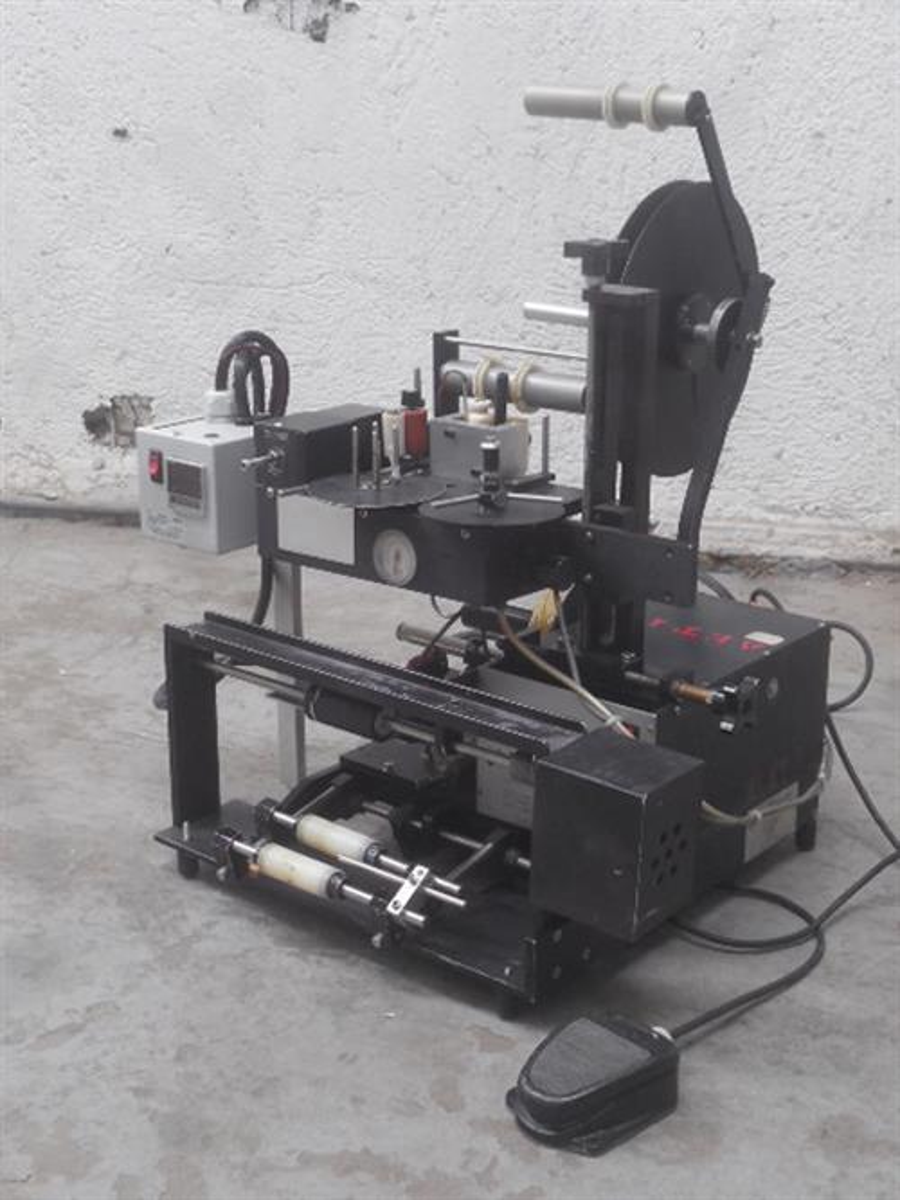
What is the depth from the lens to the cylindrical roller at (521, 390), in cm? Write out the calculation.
Edge pixels: (439, 375), (585, 398)
Physical size parallel to the image plane ≈ 14.2 cm
Apparent size = √((585 - 439)² + (398 - 375)²) = 148 px
Focal length ≈ 1760 px
Distance = focal length · physical size / apparent size = 1760 · 14.2 / 148 = 168.9 cm
